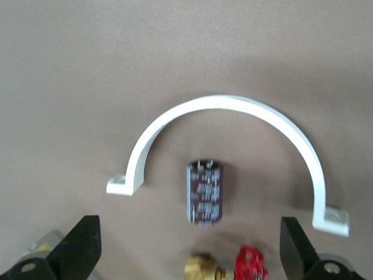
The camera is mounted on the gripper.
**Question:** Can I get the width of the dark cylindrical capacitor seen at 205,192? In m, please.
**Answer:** 0.027 m

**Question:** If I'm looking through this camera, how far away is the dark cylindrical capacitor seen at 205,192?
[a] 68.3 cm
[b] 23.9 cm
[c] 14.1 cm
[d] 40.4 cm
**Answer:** [b]

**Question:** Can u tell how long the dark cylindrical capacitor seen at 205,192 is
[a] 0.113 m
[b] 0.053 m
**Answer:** [b]

